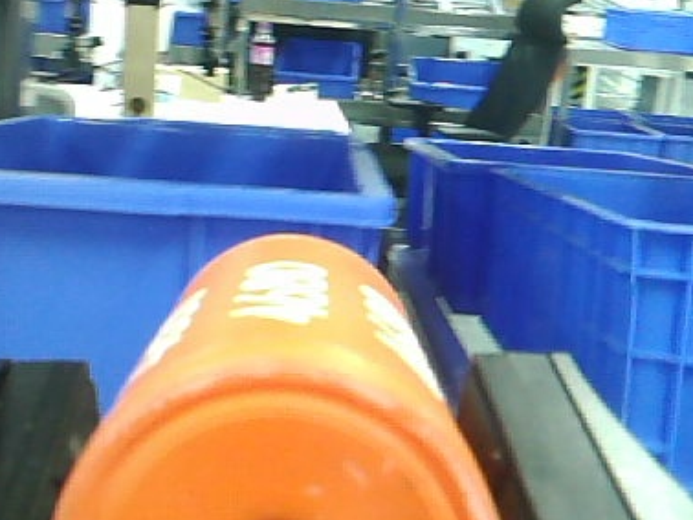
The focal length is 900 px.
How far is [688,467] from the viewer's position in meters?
0.57

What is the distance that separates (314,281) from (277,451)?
0.05 meters

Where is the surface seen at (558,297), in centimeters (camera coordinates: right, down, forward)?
(14.9, 2.5, 66.5)

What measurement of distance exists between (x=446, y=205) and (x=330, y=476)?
0.87 metres

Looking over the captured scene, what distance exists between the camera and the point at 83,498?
0.08m

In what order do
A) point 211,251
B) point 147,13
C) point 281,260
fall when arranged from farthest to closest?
point 147,13
point 211,251
point 281,260

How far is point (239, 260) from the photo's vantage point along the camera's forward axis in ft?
0.47

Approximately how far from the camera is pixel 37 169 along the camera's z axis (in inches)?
35.67

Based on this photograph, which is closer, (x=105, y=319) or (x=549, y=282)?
(x=105, y=319)

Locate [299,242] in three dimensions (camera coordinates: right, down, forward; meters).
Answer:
(-0.008, -0.003, 0.160)

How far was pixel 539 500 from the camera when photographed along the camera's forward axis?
0.280ft

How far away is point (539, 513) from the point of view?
8.4 centimetres

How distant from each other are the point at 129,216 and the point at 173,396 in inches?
16.96

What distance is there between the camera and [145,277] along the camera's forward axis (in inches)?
20.19

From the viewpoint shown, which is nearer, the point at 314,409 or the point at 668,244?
the point at 314,409

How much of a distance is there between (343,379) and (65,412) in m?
0.04

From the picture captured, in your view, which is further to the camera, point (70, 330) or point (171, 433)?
point (70, 330)

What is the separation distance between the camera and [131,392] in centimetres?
9.3

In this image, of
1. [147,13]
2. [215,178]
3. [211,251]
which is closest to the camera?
[211,251]

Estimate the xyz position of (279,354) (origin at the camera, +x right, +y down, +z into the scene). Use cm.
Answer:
(-0.6, 0.9, 8.7)

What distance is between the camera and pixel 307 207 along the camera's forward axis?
49.9 centimetres

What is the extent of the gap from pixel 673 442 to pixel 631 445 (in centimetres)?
50.1
